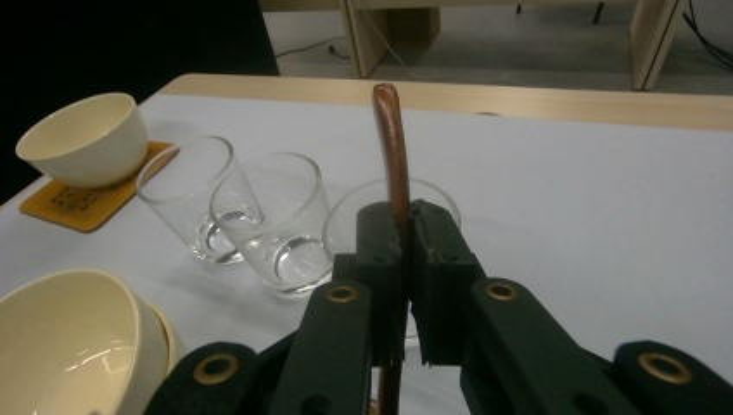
Input: checking depth order, the surface at (166,31) or the surface at (222,146) nearer the camera?
Output: The surface at (222,146).
Input: Please tell me the depth of the surface at (395,59) as seen from the camera.
Output: 1.99 m.
Input: Which is the far one, the surface at (713,45) or the surface at (293,236)?
Output: The surface at (713,45).
Input: How far does the surface at (713,45) sit from the surface at (395,59)?
Output: 1.35 m.
Input: what depth is the surface at (446,374) at
Output: 0.22 m.
Input: How far off is the surface at (408,38) from whoever took this picture?
Output: 2.03 m.
Input: Q: distance between the surface at (446,374) and the surface at (222,146)?
Output: 0.23 m.
Input: how far apart the surface at (166,31) and the surface at (408,38)
Output: 1.22 m.
